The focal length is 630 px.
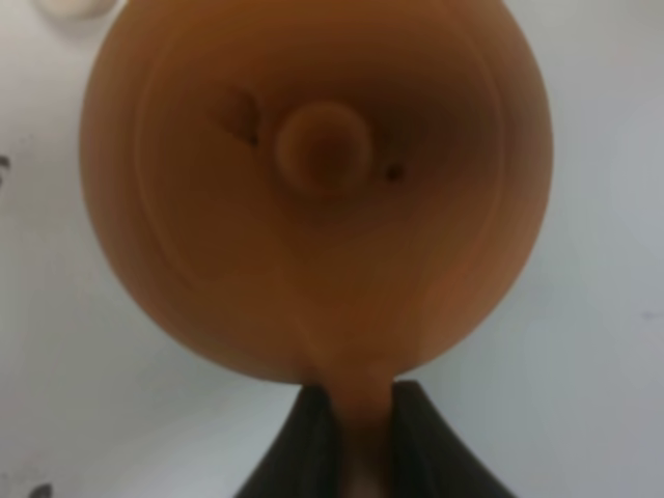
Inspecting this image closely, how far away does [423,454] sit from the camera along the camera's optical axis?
0.09 m

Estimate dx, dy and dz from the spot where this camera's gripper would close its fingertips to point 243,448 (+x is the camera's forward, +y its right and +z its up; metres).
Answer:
(0.134, -0.039, -0.049)

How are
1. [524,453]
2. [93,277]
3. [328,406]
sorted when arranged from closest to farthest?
[328,406] → [93,277] → [524,453]

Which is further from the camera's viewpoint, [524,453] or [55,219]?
[524,453]

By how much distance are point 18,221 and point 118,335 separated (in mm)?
48

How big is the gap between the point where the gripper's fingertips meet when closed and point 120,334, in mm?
99

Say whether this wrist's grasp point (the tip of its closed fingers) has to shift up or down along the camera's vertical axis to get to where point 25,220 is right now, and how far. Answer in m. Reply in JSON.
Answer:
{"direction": "up", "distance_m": 0.038}

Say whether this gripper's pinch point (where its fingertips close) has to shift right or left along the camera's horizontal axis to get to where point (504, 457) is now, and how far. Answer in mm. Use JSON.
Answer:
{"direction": "right", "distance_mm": 76}

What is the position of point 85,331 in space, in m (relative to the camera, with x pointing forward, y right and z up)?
(0.182, -0.071, -0.023)

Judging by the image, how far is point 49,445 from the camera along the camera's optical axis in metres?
0.18

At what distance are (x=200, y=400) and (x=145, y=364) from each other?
3.3 cm

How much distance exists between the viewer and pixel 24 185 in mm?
159

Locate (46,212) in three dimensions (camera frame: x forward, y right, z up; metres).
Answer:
(0.165, -0.074, 0.010)

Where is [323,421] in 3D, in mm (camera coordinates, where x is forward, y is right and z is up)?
(99, -2, -27)

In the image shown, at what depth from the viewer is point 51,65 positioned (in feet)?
0.52

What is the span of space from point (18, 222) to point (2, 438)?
5.8cm

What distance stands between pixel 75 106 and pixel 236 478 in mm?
159

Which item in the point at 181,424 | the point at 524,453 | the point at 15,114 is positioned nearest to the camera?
the point at 15,114

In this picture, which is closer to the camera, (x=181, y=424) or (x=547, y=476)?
(x=181, y=424)

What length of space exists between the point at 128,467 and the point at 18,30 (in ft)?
0.44

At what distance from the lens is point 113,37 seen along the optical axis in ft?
0.54

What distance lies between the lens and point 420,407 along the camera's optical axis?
0.10 m

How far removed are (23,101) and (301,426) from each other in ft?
0.36

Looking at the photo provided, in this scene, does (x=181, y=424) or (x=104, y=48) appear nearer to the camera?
(x=104, y=48)

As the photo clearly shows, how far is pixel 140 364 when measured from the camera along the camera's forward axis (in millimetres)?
202

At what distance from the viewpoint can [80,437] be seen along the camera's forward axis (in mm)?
188

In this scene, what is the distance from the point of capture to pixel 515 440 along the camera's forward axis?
0.29 m
